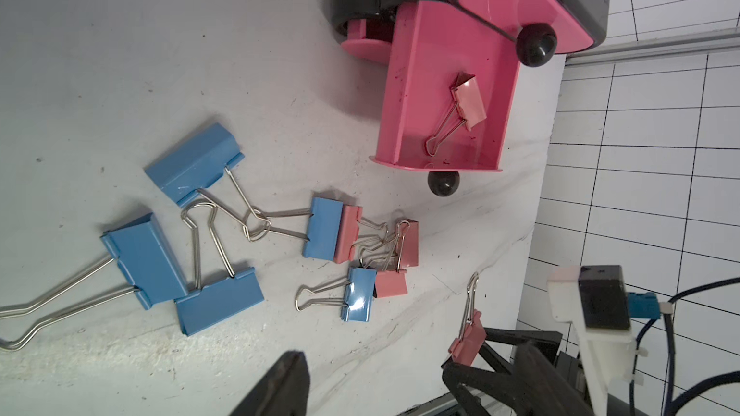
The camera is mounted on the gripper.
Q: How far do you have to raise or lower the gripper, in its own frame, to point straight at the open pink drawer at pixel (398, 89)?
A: 1.4 in up
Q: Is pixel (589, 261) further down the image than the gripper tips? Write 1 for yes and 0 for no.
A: 0
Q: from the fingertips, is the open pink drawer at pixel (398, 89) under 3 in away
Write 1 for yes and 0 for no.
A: 0
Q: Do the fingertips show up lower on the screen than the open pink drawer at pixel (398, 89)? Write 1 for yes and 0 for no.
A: 1
